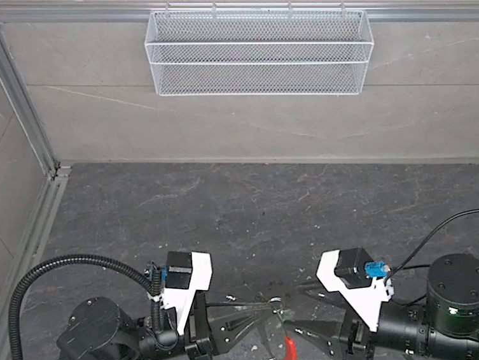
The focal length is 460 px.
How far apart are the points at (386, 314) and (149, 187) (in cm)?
81.7
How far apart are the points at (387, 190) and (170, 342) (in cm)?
80.3
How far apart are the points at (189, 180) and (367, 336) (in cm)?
80.2
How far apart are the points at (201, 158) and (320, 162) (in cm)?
32.3
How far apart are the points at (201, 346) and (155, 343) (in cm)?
6.0
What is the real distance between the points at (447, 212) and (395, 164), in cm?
18.3
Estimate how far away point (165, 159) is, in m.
1.255
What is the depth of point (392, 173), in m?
1.207
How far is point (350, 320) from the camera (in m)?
0.487
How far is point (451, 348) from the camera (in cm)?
46.0
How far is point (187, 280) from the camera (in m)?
0.486
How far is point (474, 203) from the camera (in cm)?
115.0
